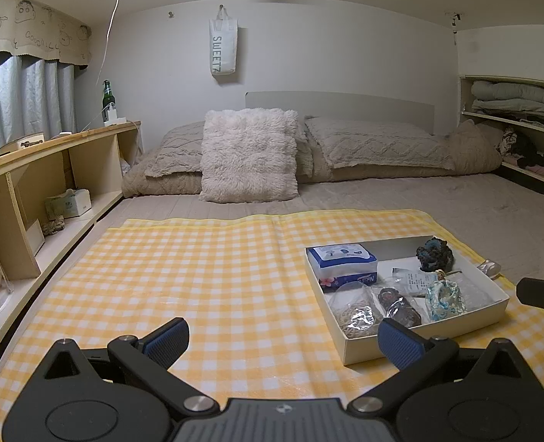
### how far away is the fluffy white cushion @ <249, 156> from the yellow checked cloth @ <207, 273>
Roughly 536 millimeters.

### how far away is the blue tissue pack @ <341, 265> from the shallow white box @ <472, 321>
Roughly 248 millimeters.

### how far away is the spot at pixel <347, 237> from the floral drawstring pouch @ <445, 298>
Roughly 350 millimeters.

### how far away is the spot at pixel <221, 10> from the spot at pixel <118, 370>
Roughly 1581 millimeters.

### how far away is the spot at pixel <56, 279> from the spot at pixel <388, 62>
Roughly 1803 millimeters.

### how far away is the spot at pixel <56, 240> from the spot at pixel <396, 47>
Roughly 1862 millimeters.

